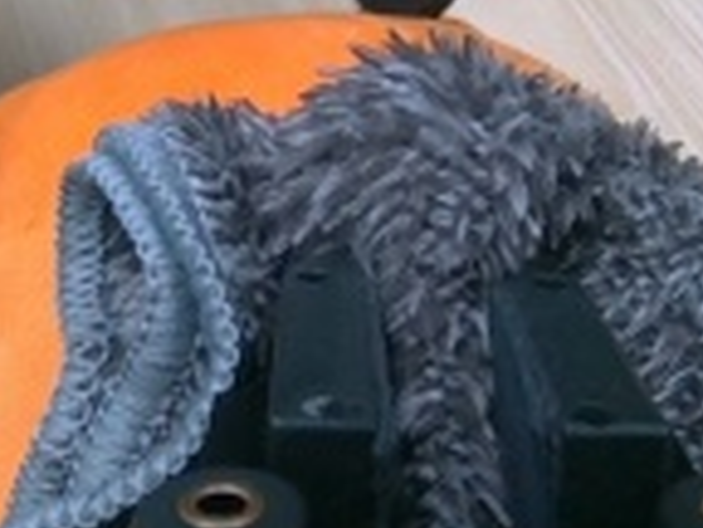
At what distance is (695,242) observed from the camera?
10.6 centimetres

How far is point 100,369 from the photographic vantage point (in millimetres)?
93

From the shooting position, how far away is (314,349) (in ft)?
0.268

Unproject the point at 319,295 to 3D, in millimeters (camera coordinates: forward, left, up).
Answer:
(90, 3, -3)

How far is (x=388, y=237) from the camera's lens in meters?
0.099

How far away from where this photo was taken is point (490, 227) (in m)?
0.100

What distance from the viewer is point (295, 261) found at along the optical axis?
97 millimetres

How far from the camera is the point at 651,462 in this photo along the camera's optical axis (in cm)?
7.2

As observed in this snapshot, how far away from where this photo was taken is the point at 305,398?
7.5 cm

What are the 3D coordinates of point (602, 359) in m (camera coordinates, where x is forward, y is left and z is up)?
(0.080, -0.019, -0.007)

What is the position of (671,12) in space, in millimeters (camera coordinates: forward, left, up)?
(326, -97, 77)

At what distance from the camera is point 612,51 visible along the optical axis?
31.2 cm

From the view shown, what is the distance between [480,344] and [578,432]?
0.078 ft

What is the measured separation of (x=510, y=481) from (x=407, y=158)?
0.115ft
